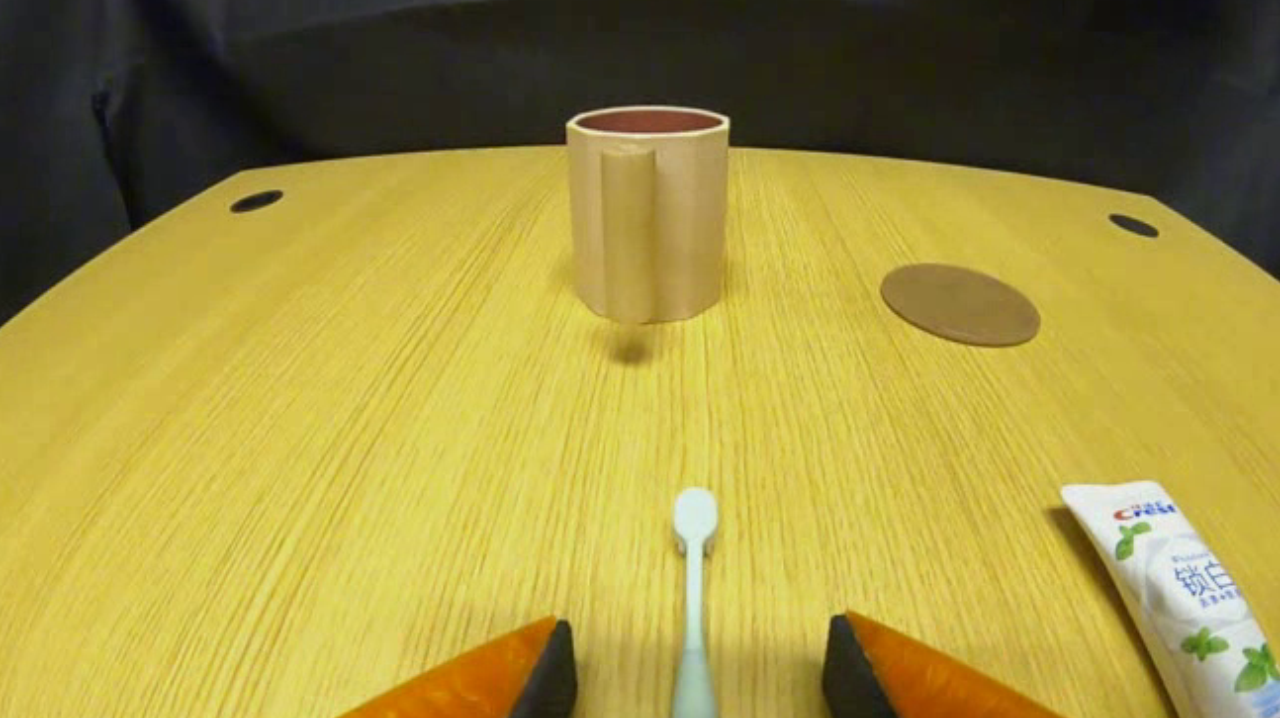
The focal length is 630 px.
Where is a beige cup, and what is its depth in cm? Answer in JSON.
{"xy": [647, 212], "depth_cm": 22.9}
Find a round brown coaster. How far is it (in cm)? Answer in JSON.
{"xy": [960, 305], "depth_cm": 31.4}
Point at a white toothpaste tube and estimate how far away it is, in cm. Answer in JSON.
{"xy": [1193, 628], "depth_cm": 13.1}
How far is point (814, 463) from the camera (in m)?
0.217
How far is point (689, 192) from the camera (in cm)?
25.0
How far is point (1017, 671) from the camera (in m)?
0.148
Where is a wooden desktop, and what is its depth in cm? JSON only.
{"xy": [242, 483], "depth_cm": 18.6}
